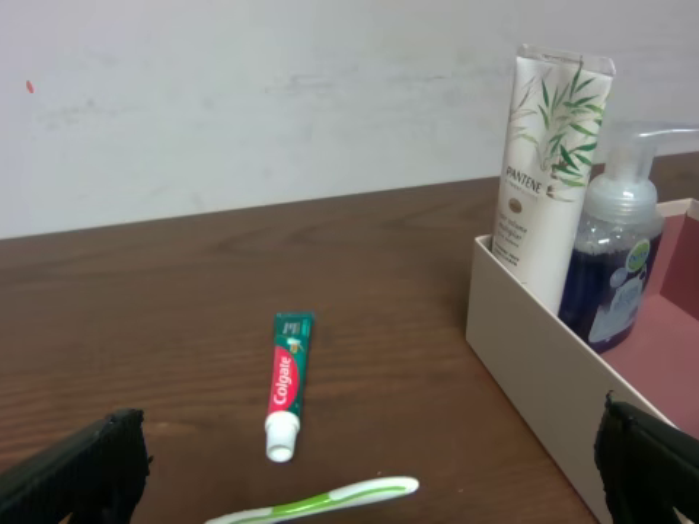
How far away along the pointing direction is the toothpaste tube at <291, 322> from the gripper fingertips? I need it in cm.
Something like 25.4 centimetres.
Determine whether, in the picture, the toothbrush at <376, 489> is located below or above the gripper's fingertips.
The toothbrush at <376, 489> appears below the gripper's fingertips in the picture.
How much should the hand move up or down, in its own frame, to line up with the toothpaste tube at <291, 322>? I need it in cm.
The gripper should go 14.0 centimetres down.
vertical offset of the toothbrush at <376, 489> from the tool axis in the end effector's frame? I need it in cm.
Move 15.4 centimetres down.
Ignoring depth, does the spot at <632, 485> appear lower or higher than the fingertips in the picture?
In the picture, the spot at <632, 485> appears lower than the fingertips.
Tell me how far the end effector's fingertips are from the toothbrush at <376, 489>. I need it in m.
My estimate: 0.188 metres.
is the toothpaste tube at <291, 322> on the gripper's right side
No
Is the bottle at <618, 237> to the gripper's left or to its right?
Hmm, right.
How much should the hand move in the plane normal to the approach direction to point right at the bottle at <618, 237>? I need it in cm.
You'd move 16.3 centimetres right and 4.5 centimetres down.
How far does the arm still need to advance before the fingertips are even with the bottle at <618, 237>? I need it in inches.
8.1 inches or so.
